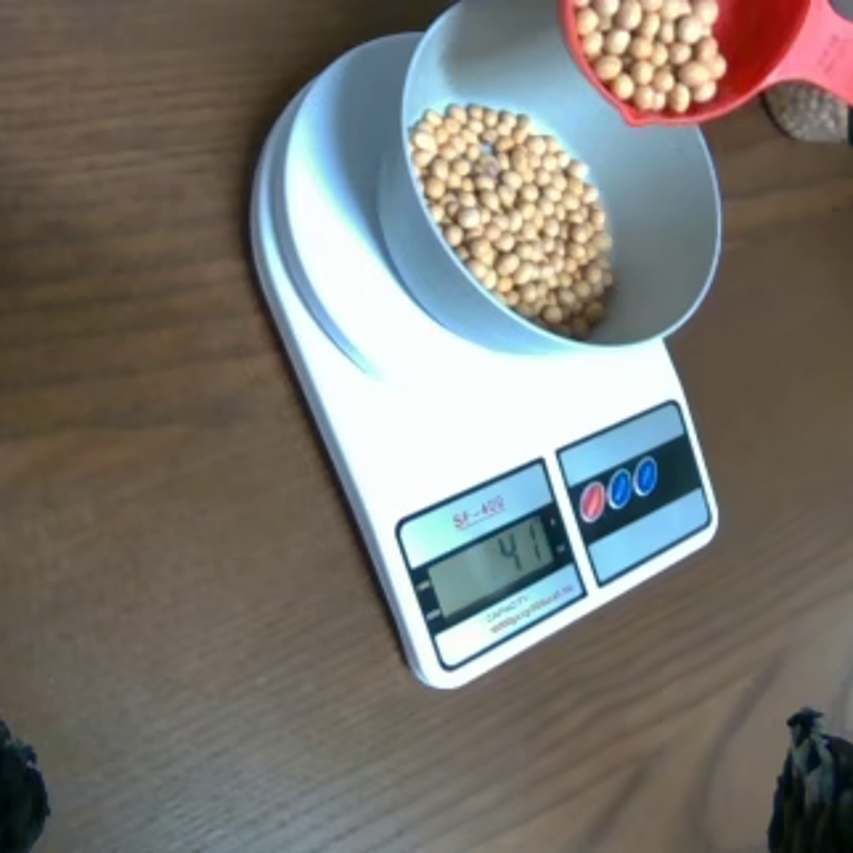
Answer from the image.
Should the TCP slide left or right to align with the scale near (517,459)? Reply in plain English. Answer: With respect to the fingers, the scale is located on the right.
Vertically, in the tool's frame, how far is it from the tool tip's line to the bowl near (494,62)? Reply in plain English. Answer: In tool coordinates, the vertical delta from the gripper's pointing axis to the bowl near (494,62) is 70 millimetres up.
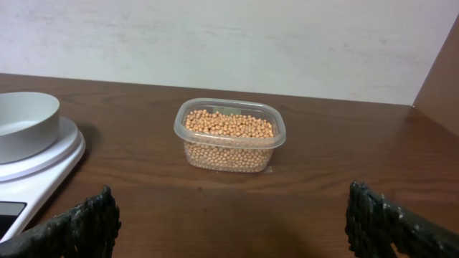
Should the TCP slide left or right to align with the scale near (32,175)? Reply in plain English. Answer: With respect to the fingers, the scale is located on the left.
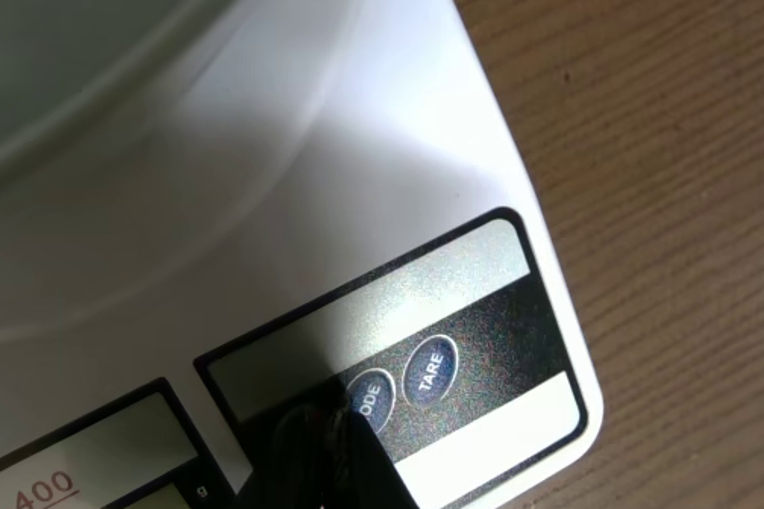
Should the TCP slide left or right to align with the button near (434,359)? Reply in plain English. Answer: With respect to the fingers, the button near (434,359) is located on the right.
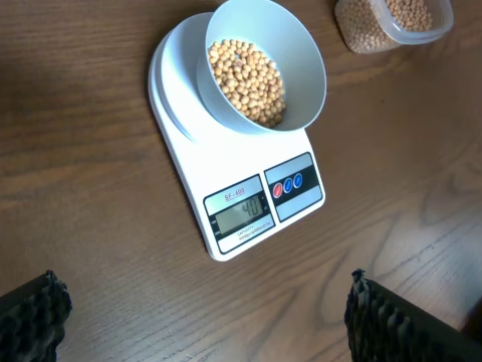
Should the TCP slide left or right to align with the scale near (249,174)? Reply in plain English. Answer: With respect to the fingers, the scale is located on the right.
